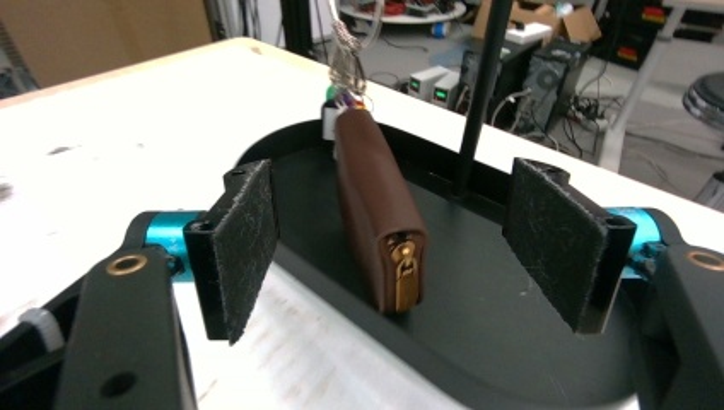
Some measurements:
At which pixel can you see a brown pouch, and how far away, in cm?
(376, 205), 16.5 cm
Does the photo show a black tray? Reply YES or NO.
YES
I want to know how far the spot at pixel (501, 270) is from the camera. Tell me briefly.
Approximately 24.3 cm.
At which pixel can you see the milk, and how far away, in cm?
I can't find the milk in this picture.
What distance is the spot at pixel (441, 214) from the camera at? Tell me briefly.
Estimated at 28.4 cm.
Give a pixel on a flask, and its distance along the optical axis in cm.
I can't find the flask in this picture.
